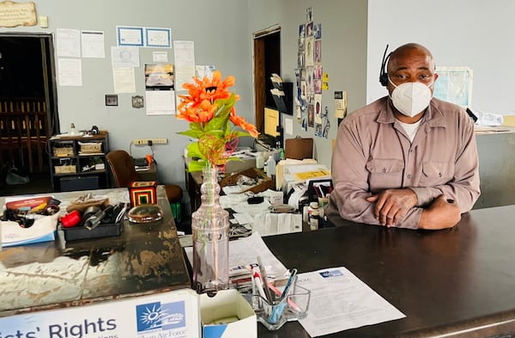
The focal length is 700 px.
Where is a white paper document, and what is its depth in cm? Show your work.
Location: (342, 303)
Opposite edges: (297, 283), (405, 316)
Span in the image = sqrt((405 - 297)**2 + (316 - 283)**2) = 113 px
Real span ~ 24.5 cm
Depth = focal length * real span / span in the image = 700 * 24.5 / 113 = 151.8 cm
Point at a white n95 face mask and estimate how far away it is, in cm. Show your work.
Location: (411, 97)
Opposite edges: (390, 96), (432, 97)
Span in the image = sqrt((432 - 390)**2 + (97 - 96)**2) = 42 px
Real span ~ 12.6 cm
Depth = focal length * real span / span in the image = 700 * 12.6 / 42 = 210.0 cm
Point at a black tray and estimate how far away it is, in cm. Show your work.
Location: (93, 232)
Opposite edges: (64, 235), (122, 228)
Span in the image = sqrt((122 - 64)**2 + (235 - 228)**2) = 58 px
Real span ~ 13.5 cm
Depth = focal length * real span / span in the image = 700 * 13.5 / 58 = 162.9 cm
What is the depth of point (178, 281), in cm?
137.1
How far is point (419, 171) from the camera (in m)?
2.174
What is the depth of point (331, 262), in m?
1.744
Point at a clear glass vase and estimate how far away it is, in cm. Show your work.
Location: (210, 239)
Opposite edges: (210, 167), (210, 294)
Span in the image = 294 - 167 = 127 px
Real span ~ 27.6 cm
Depth = focal length * real span / span in the image = 700 * 27.6 / 127 = 152.1 cm
